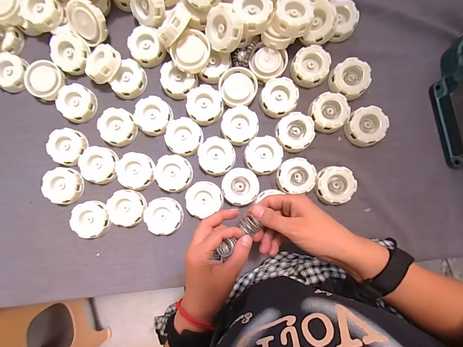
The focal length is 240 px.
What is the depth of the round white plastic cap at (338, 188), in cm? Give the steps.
Endpoints: (314, 187), (357, 187)
True size ≈ 7.0 cm
Size in the image = 357 - 314 = 43 px
Depth = focal length · true size / size in the image = 240 · 7.0 / 43 = 39.1 cm
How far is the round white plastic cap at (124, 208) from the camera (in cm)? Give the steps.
Endpoints: (106, 205), (146, 205)
True size ≈ 6.9 cm
Size in the image = 146 - 106 = 40 px
Depth = focal length · true size / size in the image = 240 · 6.9 / 40 = 41.4 cm
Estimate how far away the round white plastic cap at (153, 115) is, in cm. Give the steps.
Endpoints: (153, 95), (153, 136)
True size ≈ 6.9 cm
Size in the image = 136 - 95 = 41 px
Depth = focal length · true size / size in the image = 240 · 6.9 / 41 = 40.4 cm
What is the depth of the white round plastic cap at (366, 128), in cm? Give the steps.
Endpoints: (344, 126), (389, 126)
True size ≈ 7.4 cm
Size in the image = 389 - 344 = 45 px
Depth = focal length · true size / size in the image = 240 · 7.4 / 45 = 39.5 cm
